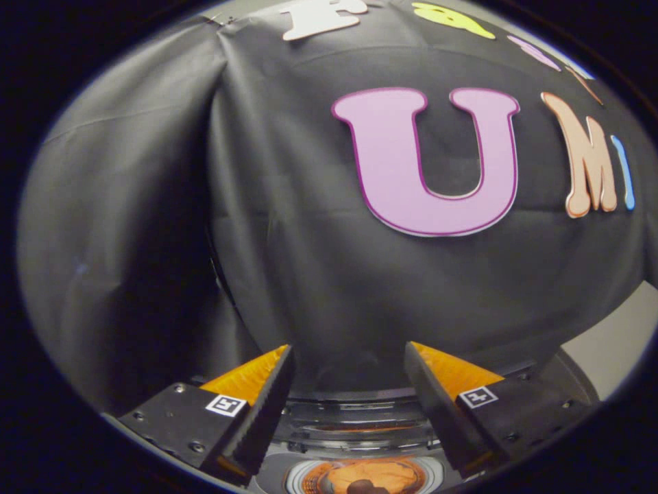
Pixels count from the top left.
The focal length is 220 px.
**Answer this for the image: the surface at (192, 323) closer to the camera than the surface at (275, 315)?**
Yes

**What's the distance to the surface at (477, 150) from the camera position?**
27.0 centimetres

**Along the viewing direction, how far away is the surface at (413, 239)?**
36.4 centimetres

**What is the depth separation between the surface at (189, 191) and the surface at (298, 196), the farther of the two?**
10.0 centimetres

